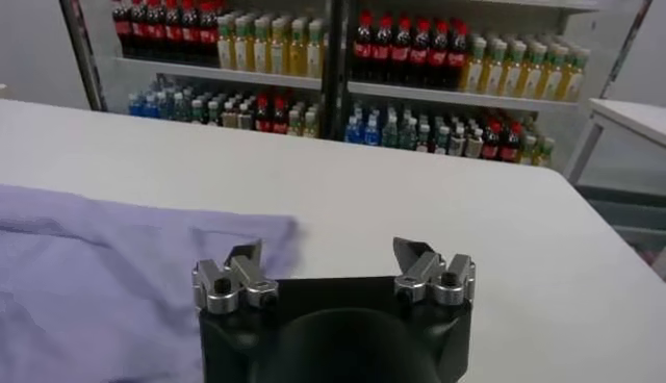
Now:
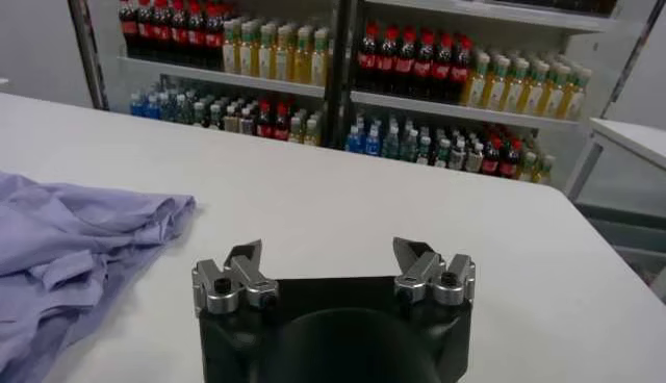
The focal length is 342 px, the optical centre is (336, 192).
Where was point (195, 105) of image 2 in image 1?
[193, 103]
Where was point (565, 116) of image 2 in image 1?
[564, 97]
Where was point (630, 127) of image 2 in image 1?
[629, 106]
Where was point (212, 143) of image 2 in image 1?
[211, 139]
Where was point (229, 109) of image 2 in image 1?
[227, 105]
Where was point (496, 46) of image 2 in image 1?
[493, 29]
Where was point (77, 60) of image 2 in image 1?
[73, 63]
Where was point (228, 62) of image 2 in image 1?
[224, 59]
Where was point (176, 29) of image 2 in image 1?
[170, 27]
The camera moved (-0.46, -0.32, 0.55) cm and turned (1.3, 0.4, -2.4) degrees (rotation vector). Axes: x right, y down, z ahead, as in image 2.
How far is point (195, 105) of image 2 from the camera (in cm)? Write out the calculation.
Same point in image 1: (193, 103)
Lens distortion: small
With the camera's turn undone = (193, 103) rotated by (-1.3, -0.4, 2.4) degrees = (195, 105)
Shift in x = 195 - 195 = 0 px, too small to triangulate
Estimated depth ~ 146.2 cm
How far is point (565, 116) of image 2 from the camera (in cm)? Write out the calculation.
Same point in image 1: (564, 97)
Lens distortion: small
With the camera's turn undone = (564, 97) rotated by (-1.3, -0.4, 2.4) degrees = (563, 115)
Shift in x = 563 - 565 = -2 px, too small to triangulate
Estimated depth ~ 130.3 cm
